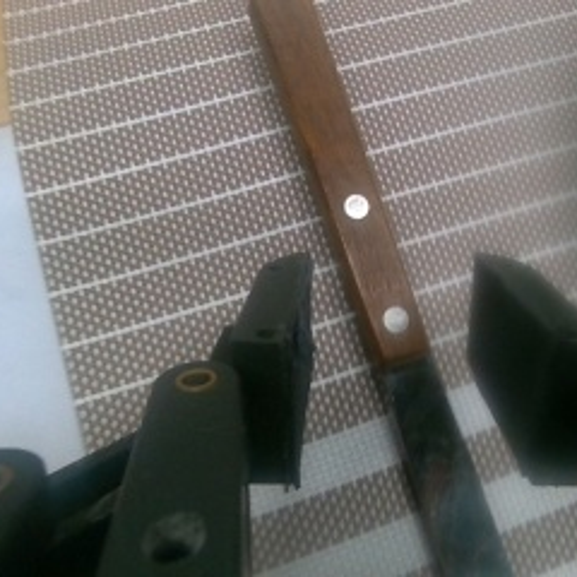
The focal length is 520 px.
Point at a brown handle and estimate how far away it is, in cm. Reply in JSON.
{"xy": [287, 25], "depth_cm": 13.1}
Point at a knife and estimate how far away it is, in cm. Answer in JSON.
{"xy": [467, 549], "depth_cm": 11.5}
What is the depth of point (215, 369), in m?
0.07
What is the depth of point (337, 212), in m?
0.12
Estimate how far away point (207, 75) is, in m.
0.14
